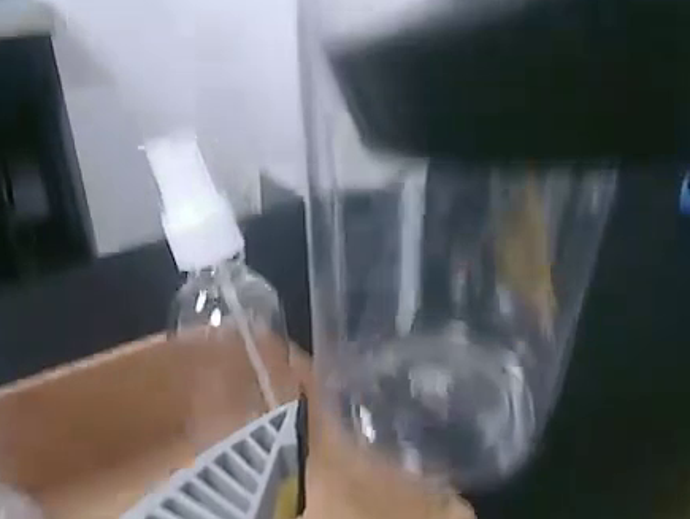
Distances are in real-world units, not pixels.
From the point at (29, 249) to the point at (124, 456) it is 1555 mm.
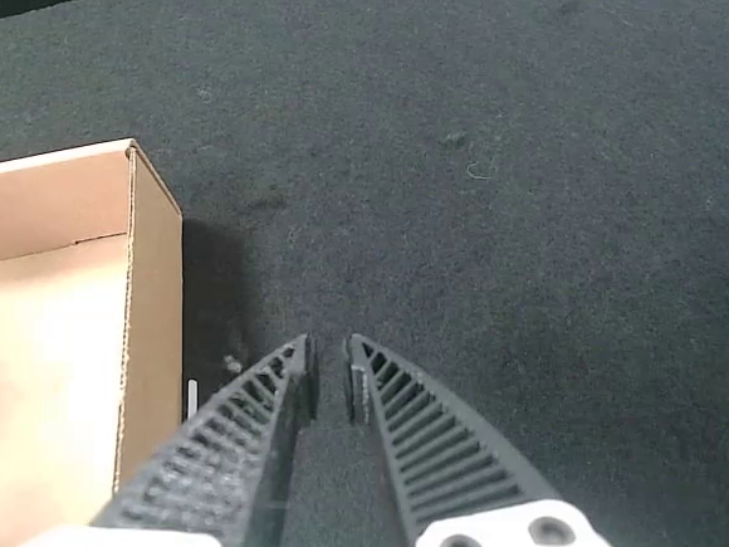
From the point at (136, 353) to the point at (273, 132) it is 145 mm.
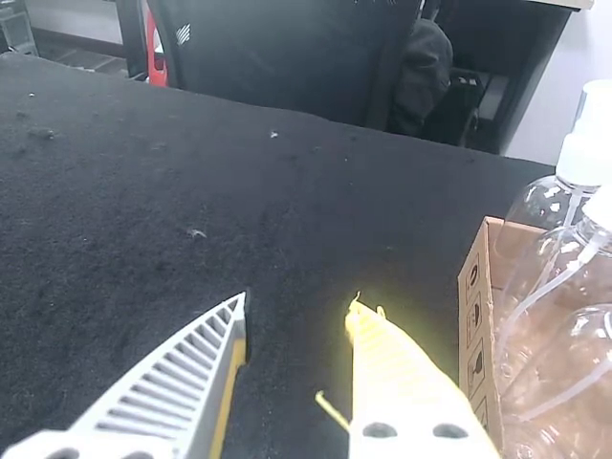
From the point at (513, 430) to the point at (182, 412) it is 198 mm.
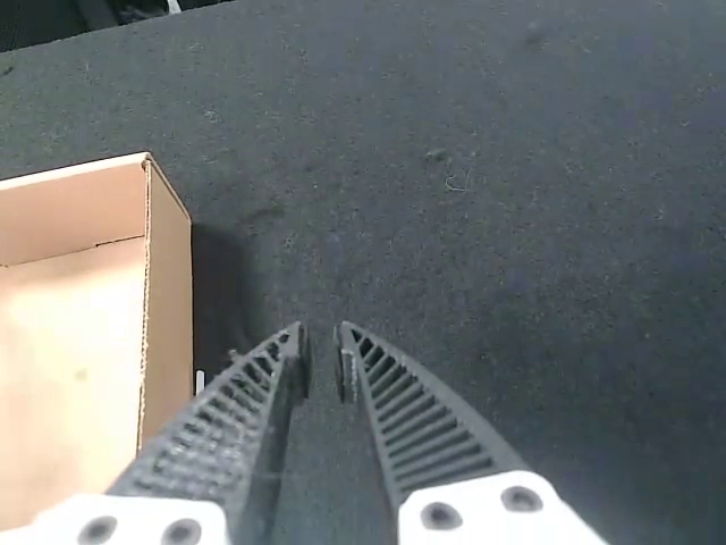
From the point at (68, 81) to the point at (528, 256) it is 320 mm.
